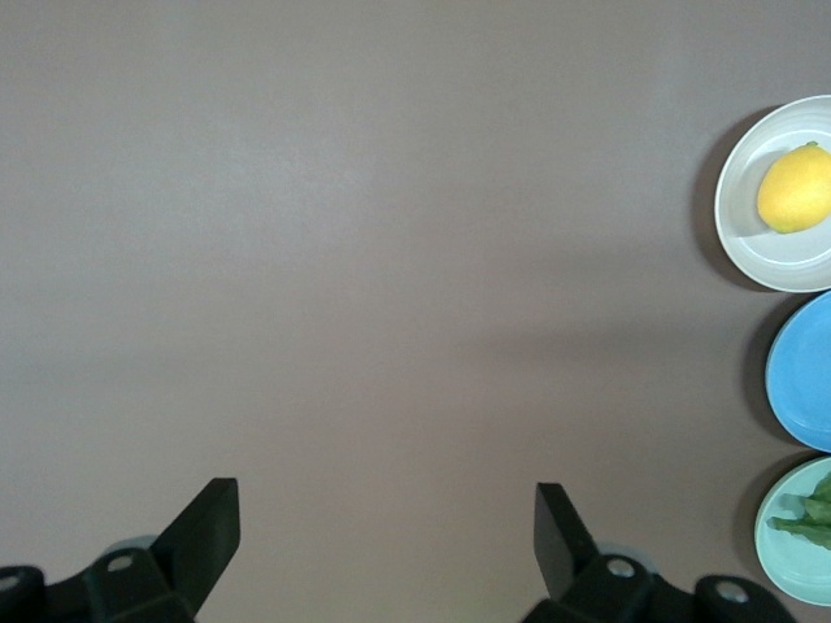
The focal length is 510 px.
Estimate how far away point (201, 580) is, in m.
0.131
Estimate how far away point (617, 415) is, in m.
0.585
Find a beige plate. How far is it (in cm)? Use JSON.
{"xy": [752, 253], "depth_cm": 53.3}
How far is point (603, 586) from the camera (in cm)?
9.9
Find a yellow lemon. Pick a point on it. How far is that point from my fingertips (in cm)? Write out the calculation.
Where the fingertips would meet: at (387, 507), depth ≈ 16.4 cm
Yellow lemon: at (796, 187), depth ≈ 47.7 cm
Forward = object depth - fingertip depth = 47.7 - 16.4 = 31.3 cm
Right of the fingertips ≈ 37.1 cm
Down from the fingertips ≈ -18.6 cm
Total distance = √(forward² + right² + down²) = √(31.3² + 37.1² + (-18.6)²) = 52.0 cm
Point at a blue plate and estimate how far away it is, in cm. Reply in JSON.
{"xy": [799, 388], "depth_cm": 56.4}
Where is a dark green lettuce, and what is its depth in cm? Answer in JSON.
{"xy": [810, 508], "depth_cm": 58.3}
